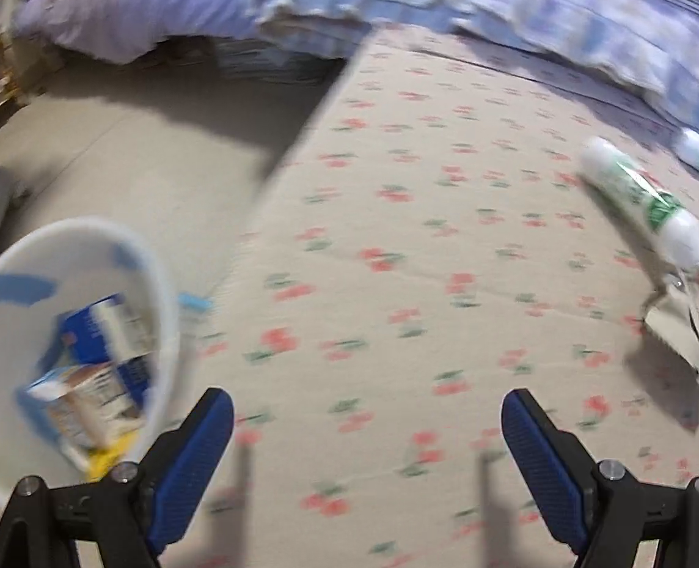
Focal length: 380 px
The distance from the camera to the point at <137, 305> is 24.0 cm.
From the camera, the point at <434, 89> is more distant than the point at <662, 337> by 12.2 cm.
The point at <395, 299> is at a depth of 17.0 cm.
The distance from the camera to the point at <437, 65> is 29.2 cm.
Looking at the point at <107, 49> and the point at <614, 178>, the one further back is the point at <107, 49>.
